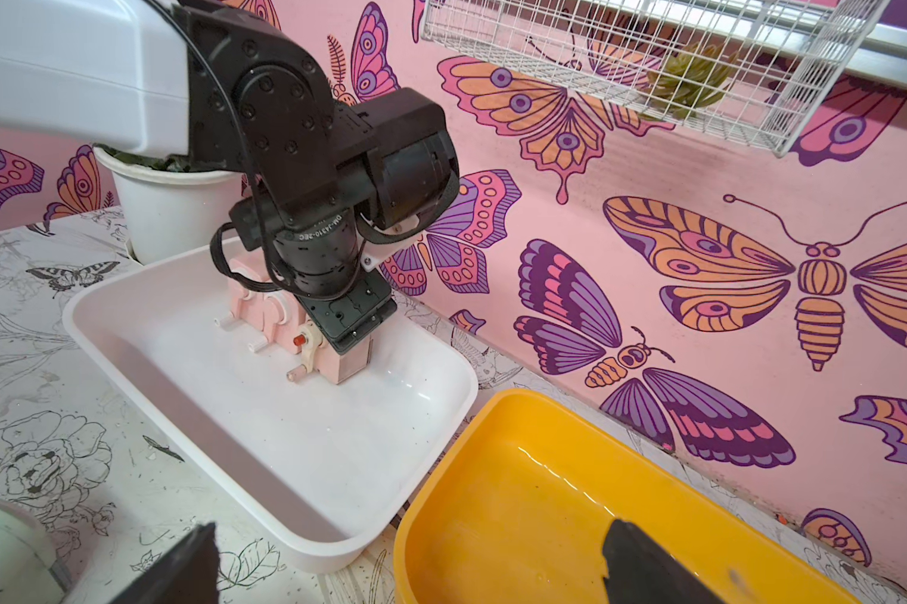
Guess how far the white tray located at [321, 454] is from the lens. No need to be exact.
0.39 metres
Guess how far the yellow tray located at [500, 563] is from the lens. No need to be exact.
0.35 metres
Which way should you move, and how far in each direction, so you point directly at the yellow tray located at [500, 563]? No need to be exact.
0.07 metres right, 0.24 metres down
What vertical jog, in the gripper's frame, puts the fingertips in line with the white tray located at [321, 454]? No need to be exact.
0.20 metres down
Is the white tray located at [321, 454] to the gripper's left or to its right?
Left
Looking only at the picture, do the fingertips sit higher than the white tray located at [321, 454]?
No
